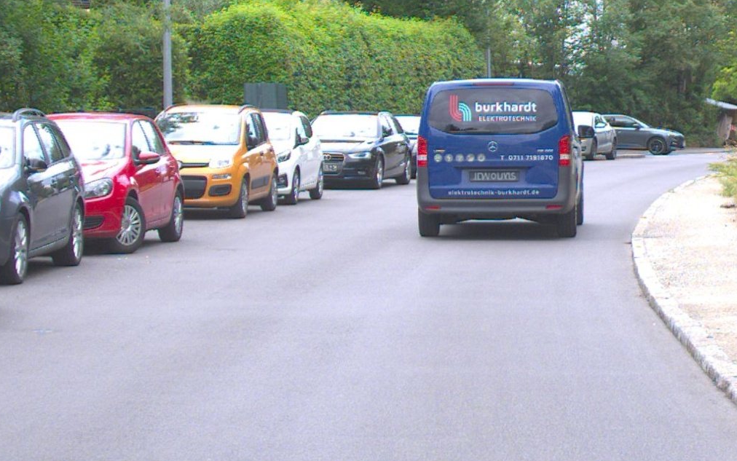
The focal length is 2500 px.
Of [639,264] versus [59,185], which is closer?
[59,185]

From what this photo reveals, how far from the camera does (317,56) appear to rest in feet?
179

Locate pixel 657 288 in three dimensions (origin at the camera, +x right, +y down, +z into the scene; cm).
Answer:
(246, 49, 2119)

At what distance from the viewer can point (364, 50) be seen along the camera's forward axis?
194 ft

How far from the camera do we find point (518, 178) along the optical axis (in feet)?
92.8

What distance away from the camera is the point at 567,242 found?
2789cm

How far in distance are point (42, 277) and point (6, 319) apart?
3.33m

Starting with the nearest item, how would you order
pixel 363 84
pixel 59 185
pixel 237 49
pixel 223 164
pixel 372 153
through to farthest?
pixel 59 185 < pixel 223 164 < pixel 372 153 < pixel 237 49 < pixel 363 84

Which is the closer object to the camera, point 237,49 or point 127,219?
point 127,219

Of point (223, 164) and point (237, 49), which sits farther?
point (237, 49)

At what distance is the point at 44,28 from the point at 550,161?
43.8 feet

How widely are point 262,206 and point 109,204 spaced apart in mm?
8773

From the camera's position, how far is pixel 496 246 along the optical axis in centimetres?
2745

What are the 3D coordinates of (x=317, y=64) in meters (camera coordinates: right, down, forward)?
(-1.10, -3.59, 54.35)

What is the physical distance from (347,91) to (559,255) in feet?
103

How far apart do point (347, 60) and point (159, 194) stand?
1217 inches

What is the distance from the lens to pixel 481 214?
2821 centimetres

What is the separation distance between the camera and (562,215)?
93.2 feet

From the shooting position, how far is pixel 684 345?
53.8ft

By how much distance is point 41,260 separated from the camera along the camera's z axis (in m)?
21.3

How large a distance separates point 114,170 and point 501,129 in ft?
15.3

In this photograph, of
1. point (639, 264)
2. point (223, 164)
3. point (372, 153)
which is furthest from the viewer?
point (372, 153)

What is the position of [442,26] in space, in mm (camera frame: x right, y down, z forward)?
(2005, -5507, 67773)
